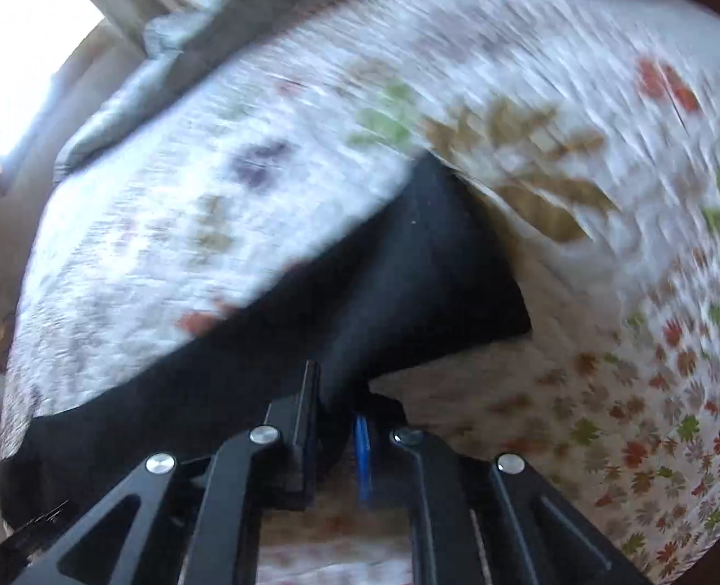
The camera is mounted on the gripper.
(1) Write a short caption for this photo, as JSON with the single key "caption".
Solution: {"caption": "A two-fingered gripper at a piece of black fabric lying on a white bedspread with a leaf print"}
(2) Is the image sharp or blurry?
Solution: Blurry in places, apparently from motion
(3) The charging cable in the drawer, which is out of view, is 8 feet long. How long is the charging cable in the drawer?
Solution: The charging cable in the drawer is 8 feet long.
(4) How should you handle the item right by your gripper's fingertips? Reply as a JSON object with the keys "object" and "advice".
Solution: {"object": "black fabric", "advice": "Pinch a fold firmly between the fingers and lift slowly, taking care not to catch the patterned cover underneath."}
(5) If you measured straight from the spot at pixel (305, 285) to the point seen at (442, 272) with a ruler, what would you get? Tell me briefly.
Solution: 0.074 m or so.
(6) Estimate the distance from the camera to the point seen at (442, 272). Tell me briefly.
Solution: 0.149 m or so.
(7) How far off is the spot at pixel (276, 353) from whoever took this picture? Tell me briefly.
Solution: 0.178 m, roughly.
